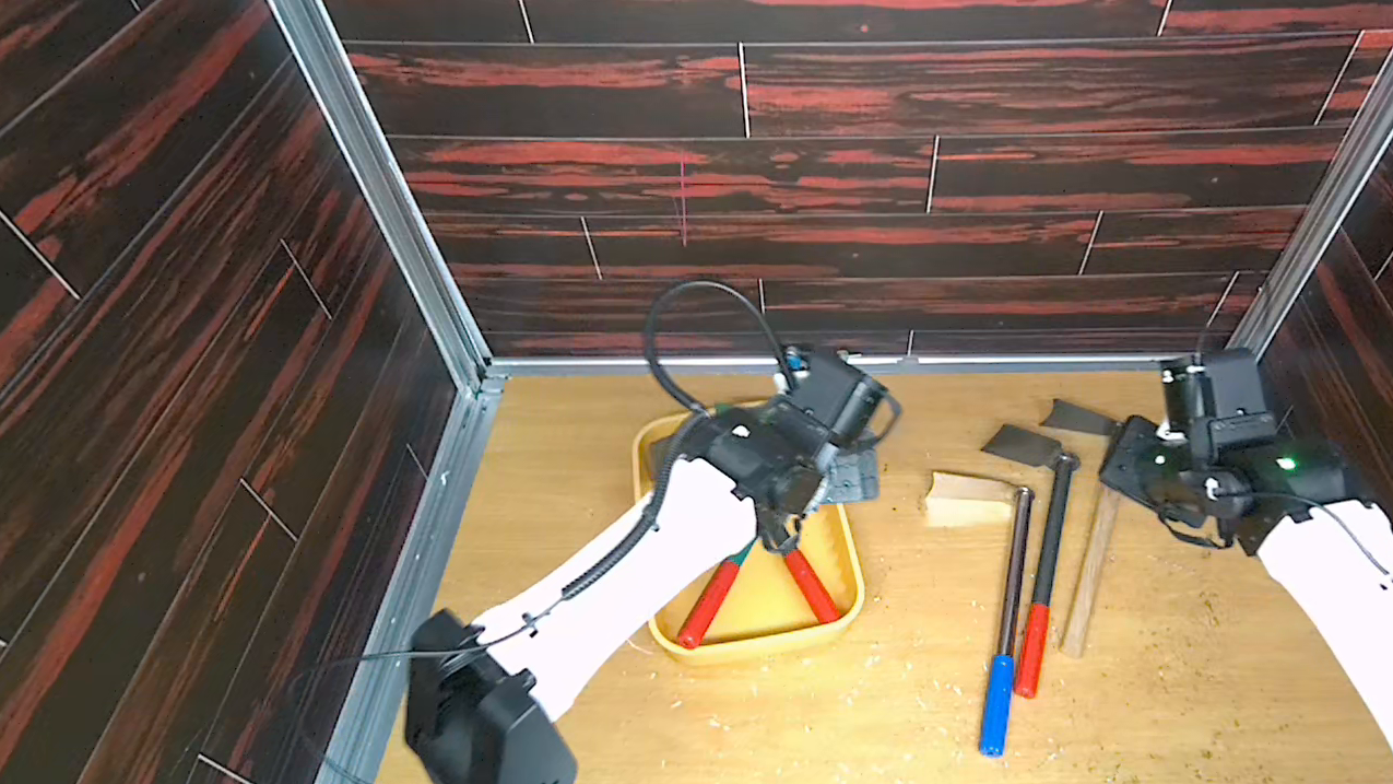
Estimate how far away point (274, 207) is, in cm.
82.2
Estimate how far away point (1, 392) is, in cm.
54.5
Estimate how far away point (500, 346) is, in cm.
125.8
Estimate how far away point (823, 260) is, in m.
1.115
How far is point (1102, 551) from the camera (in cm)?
100.9
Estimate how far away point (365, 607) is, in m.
0.992
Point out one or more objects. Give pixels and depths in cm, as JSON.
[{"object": "dark hoe red grip", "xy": [1004, 440], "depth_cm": 106.9}]
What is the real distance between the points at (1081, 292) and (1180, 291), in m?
0.151
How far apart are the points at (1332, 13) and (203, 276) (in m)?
1.155
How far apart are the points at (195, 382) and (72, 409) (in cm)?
12.0
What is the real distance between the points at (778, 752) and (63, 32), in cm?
86.4
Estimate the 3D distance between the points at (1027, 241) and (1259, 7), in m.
0.353
